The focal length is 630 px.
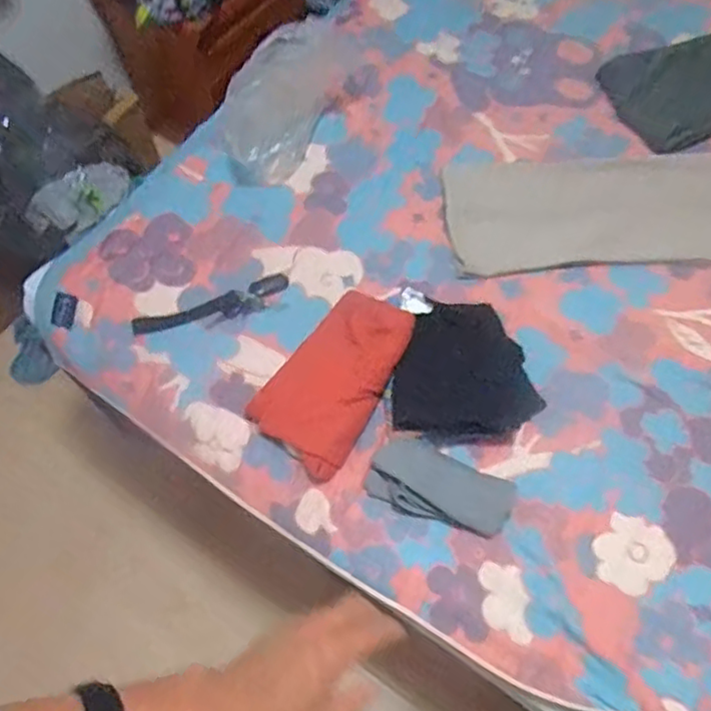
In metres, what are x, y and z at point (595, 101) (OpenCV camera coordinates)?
(0.446, -0.472, 1.177)

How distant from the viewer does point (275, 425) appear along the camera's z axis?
869 mm

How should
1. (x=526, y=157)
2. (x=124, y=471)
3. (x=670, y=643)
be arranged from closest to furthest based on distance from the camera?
1. (x=670, y=643)
2. (x=526, y=157)
3. (x=124, y=471)

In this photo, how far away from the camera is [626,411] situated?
2.929 ft

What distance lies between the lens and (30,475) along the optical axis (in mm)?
1602

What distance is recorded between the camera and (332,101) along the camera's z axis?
1.140m

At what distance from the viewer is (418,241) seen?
1.029 m

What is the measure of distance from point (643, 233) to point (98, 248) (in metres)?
0.865

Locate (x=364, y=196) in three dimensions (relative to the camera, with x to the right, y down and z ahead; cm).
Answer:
(1.4, -26.8, 106.9)

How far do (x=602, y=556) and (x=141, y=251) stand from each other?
798 mm

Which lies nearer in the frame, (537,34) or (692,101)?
(692,101)

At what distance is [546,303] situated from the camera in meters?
0.984

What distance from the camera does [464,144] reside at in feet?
3.682

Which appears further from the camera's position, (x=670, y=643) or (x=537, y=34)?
(x=537, y=34)

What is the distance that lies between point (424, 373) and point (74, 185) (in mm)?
999

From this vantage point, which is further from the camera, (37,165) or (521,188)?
(37,165)

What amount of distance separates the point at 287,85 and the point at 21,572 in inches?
52.37

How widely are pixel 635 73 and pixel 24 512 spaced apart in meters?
1.703

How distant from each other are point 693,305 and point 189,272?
2.553ft

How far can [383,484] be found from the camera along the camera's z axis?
0.850m

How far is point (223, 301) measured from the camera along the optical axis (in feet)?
3.214

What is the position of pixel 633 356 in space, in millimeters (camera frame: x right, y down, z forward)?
(409, 1, 932)

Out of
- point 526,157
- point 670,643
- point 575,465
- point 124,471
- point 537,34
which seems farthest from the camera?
point 124,471
